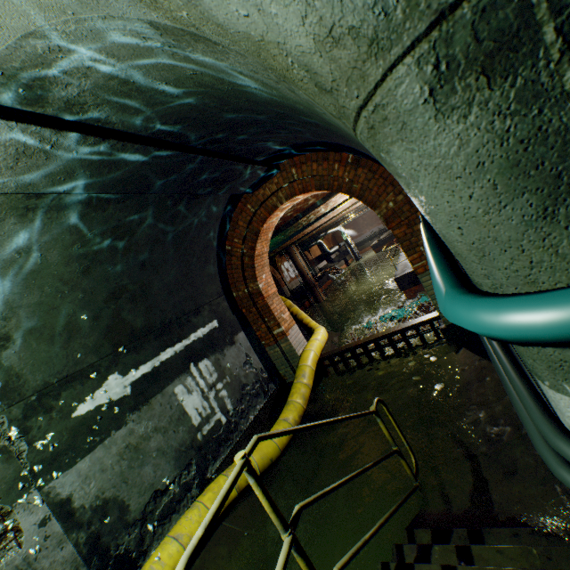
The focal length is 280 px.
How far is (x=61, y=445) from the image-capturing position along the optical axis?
3.38 metres

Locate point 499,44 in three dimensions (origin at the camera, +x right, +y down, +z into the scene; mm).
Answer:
(373, -419, 496)

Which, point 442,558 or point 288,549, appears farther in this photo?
point 442,558

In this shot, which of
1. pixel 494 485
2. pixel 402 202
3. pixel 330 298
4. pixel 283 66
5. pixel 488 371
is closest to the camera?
pixel 283 66

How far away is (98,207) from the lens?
3.40 meters

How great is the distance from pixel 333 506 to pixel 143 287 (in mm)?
4233

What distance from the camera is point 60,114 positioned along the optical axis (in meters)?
2.12

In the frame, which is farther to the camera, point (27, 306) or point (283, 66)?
point (27, 306)

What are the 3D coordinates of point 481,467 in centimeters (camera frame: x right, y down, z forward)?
(204, 189, 296)

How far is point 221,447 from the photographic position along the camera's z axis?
5.03m

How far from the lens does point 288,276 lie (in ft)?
101

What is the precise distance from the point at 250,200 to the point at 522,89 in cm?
584

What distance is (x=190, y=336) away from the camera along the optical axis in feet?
17.9

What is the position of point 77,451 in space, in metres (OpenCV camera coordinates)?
(-2.54, 2.03, 3.48)

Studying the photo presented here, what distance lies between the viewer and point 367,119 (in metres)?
0.71

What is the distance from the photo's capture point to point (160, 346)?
4879 mm

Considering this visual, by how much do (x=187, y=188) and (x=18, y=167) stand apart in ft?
6.82

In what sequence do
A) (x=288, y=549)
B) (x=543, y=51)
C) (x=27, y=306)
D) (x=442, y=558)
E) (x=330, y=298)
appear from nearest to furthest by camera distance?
(x=543, y=51) → (x=288, y=549) → (x=442, y=558) → (x=27, y=306) → (x=330, y=298)

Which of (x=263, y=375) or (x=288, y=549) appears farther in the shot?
(x=263, y=375)

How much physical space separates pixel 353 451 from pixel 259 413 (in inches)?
84.8

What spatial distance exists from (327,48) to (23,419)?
4.46m

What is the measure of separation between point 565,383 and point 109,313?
478cm

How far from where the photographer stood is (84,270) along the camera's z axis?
3717 millimetres
